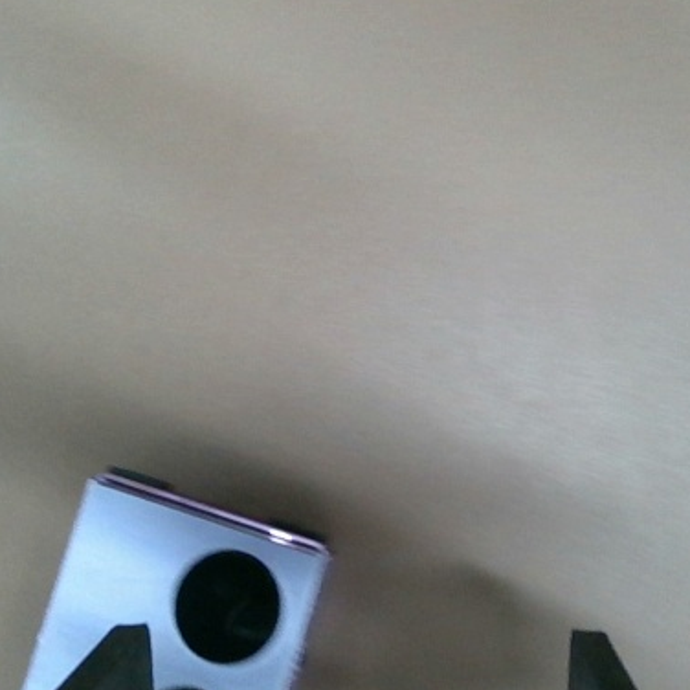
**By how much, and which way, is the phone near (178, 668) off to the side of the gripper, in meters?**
left by 0.052

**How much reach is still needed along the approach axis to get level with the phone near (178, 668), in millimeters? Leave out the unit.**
25

